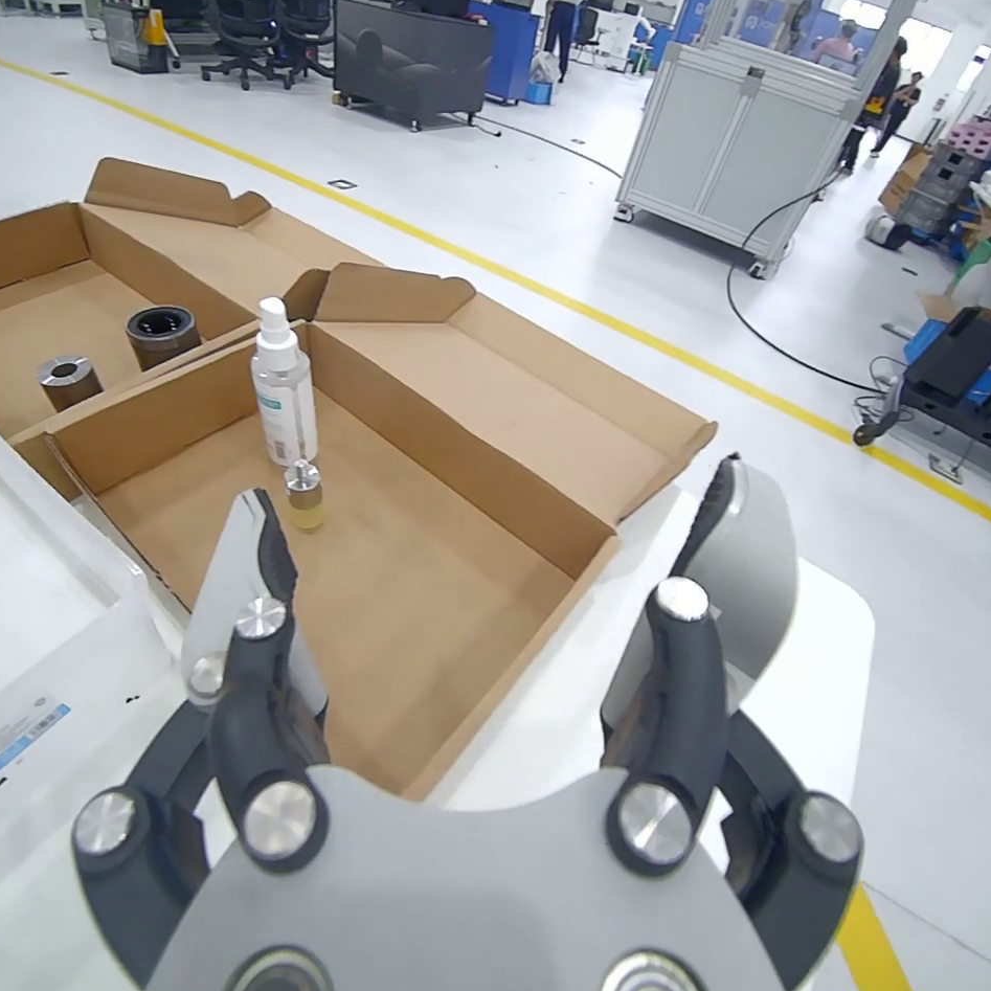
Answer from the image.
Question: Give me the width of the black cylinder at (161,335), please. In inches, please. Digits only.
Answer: 2.0

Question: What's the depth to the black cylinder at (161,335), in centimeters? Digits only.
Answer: 38.2

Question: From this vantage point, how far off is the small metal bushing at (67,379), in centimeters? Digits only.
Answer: 36.6

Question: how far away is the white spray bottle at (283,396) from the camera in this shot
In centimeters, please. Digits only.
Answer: 35.2

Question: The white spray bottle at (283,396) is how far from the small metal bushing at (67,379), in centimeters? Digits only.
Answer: 17.3

